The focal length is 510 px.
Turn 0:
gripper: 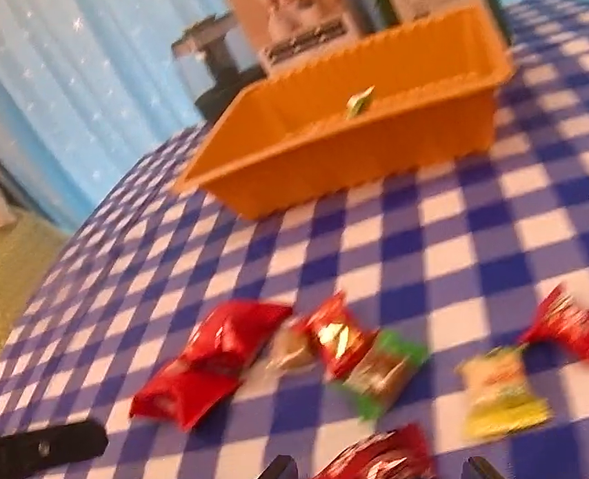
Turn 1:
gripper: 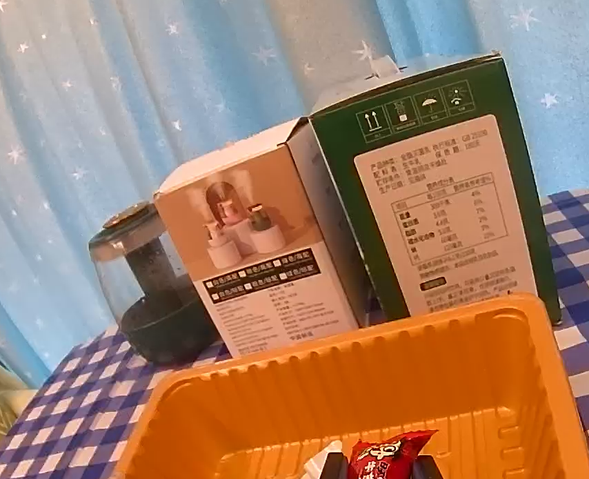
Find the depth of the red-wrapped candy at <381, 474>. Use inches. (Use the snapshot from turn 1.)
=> 4.8 inches
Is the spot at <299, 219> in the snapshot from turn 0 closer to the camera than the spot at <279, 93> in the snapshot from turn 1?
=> Yes
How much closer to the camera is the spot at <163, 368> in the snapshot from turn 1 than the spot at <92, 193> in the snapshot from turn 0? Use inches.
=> 35.6 inches
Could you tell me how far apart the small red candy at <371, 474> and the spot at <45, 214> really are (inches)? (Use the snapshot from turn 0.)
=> 64.2 inches
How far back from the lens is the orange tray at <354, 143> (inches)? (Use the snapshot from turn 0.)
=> 14.2 inches
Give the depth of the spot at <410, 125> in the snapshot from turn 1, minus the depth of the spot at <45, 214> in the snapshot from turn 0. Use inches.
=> -49.0 inches
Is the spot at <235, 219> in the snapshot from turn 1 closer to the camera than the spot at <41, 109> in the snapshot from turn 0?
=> Yes
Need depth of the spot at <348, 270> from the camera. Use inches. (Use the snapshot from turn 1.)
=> 18.1 inches
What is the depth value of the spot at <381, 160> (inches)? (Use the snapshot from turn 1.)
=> 12.5 inches
